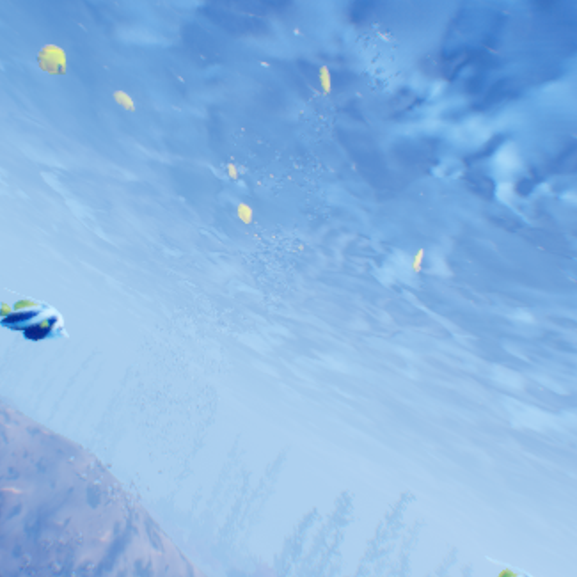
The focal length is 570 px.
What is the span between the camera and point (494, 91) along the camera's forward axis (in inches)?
441

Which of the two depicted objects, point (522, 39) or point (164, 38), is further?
point (164, 38)

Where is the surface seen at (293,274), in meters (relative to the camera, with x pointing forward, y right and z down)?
(24.40, 0.03, -0.68)

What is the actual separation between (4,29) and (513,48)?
50.9 feet

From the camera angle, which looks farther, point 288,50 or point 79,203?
point 79,203

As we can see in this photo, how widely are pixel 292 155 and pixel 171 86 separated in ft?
13.2

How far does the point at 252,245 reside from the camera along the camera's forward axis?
2374 centimetres

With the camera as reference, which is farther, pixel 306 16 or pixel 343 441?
pixel 343 441

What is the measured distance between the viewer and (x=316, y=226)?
19450 mm

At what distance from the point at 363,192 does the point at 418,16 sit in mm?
6339

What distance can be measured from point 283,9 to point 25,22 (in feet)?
31.7

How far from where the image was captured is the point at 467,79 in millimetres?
11188

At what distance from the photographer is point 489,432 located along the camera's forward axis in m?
30.8

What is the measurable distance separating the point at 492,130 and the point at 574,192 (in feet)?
7.16

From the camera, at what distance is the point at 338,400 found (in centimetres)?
4201

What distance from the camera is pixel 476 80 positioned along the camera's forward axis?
1114cm

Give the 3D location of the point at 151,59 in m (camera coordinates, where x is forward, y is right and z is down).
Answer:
(14.96, -3.83, -6.39)

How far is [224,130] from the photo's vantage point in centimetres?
1661

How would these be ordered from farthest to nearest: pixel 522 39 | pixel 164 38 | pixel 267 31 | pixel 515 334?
pixel 515 334 → pixel 164 38 → pixel 267 31 → pixel 522 39

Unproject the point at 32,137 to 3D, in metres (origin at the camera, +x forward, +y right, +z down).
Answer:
(24.83, -12.16, -7.19)

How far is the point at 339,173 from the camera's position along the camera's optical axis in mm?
15939

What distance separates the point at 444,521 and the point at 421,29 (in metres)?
67.5

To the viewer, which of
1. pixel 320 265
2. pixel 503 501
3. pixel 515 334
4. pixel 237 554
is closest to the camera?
pixel 515 334
